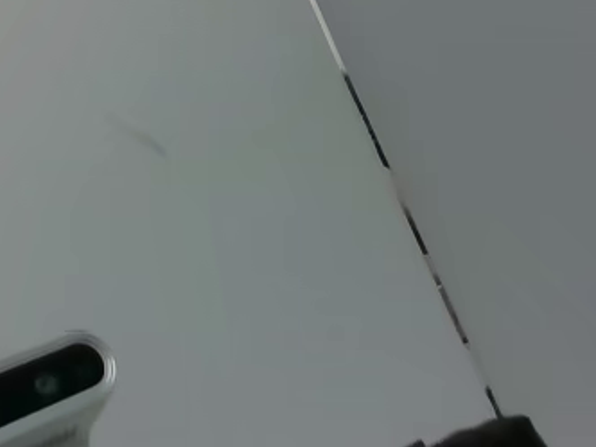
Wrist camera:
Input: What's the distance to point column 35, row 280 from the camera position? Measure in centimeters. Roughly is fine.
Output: 78 centimeters.
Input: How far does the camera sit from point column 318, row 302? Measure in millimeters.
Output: 839 millimeters.
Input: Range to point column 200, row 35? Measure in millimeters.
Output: 833 millimeters.
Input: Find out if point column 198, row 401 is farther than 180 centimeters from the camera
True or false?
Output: False.
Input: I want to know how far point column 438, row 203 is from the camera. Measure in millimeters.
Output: 812 millimeters.
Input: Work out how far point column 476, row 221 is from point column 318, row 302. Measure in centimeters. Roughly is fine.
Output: 14 centimeters.
